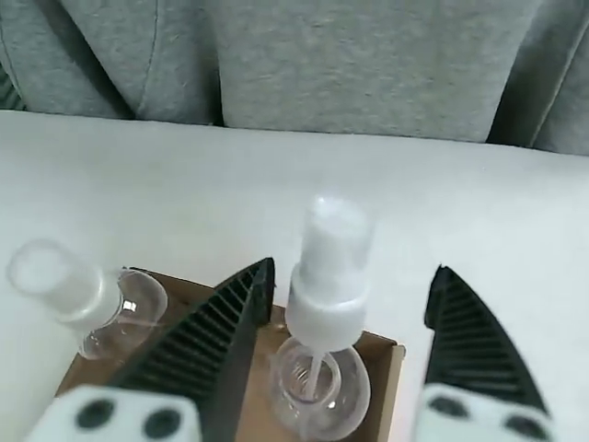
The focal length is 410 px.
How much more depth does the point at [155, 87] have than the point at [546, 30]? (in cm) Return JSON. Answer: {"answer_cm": 7.0}
